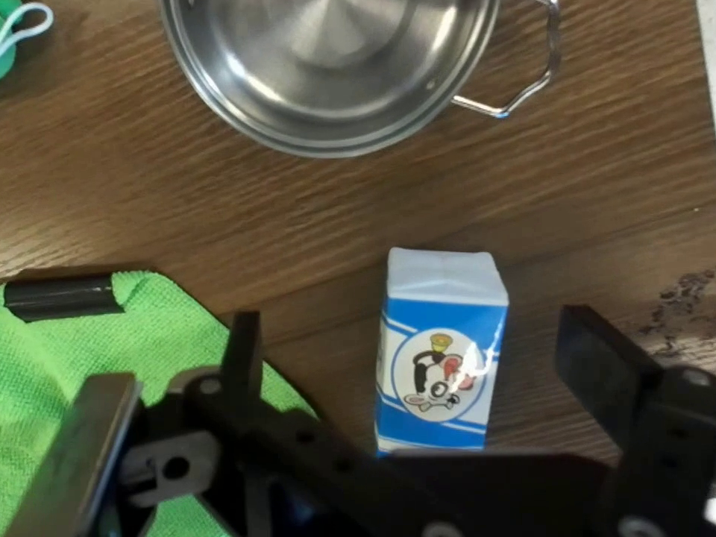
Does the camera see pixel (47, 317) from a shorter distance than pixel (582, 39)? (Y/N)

N

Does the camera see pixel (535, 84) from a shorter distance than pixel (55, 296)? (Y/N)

Y

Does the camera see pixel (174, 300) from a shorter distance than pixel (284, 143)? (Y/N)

N

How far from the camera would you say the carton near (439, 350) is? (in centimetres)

19.9

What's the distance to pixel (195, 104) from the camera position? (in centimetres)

21.0

